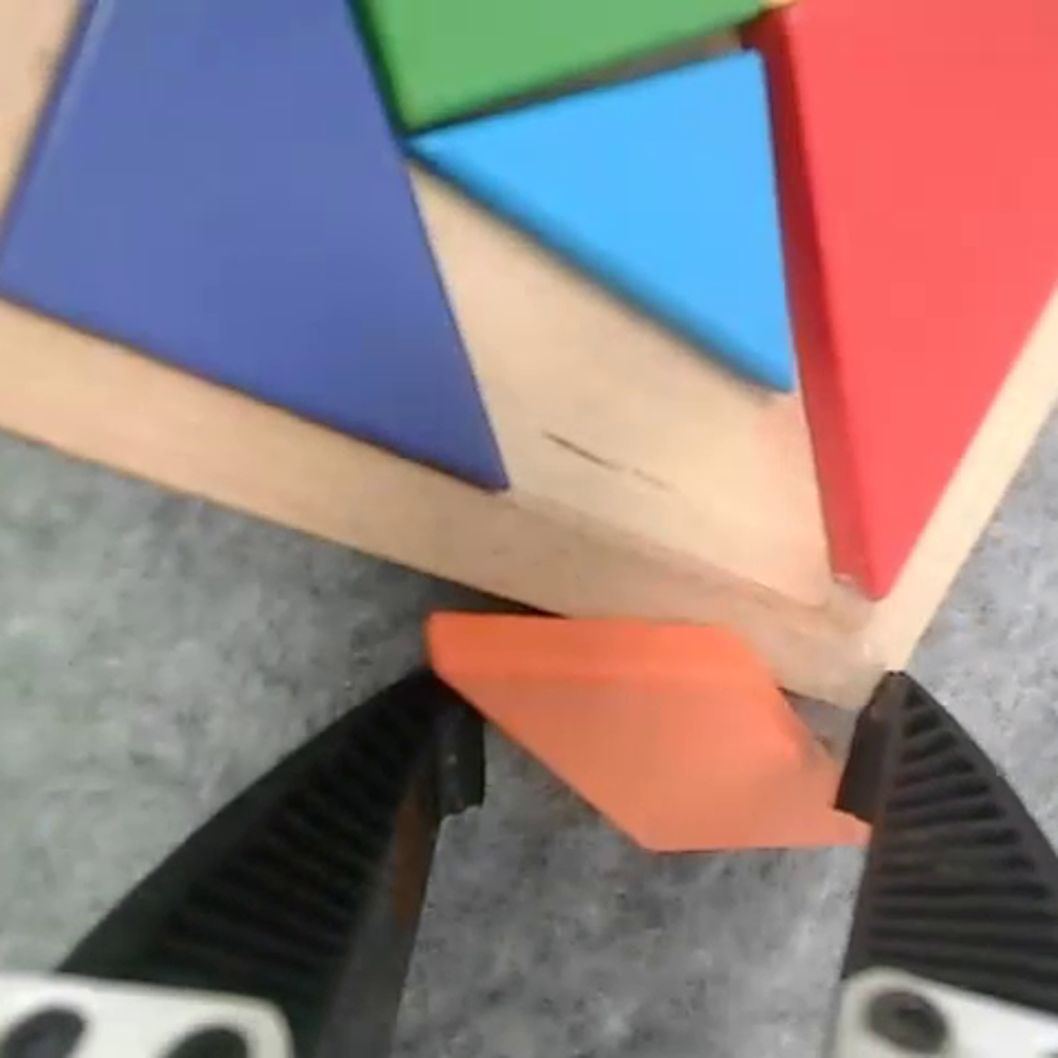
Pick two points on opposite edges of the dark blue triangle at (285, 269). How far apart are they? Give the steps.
Actual span: about 2.9 cm
Edge pixels: (239, 388), (368, 62)
Span in the image = sqrt((368 - 239)^2 + (388 - 62)^2) = 351 px
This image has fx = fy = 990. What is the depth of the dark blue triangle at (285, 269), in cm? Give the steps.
Distance from the camera = focal length * actual span / span in the image = 990 * 2.9 / 351 = 8.2 cm
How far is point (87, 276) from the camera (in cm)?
7.9
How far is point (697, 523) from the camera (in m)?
0.118
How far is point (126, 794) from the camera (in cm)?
10.4
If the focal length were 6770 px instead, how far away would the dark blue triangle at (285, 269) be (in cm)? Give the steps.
Distance from the camera = focal length * actual span / span in the image = 6770 * 2.9 / 351 = 55.9 cm
